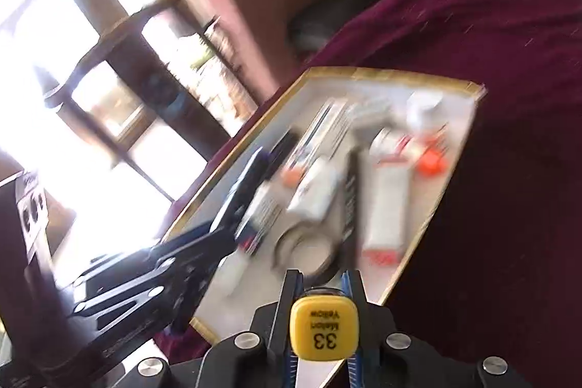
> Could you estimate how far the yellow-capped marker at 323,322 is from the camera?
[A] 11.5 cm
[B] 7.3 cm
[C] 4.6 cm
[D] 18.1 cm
[B]
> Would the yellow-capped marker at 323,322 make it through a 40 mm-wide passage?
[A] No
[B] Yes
[B]
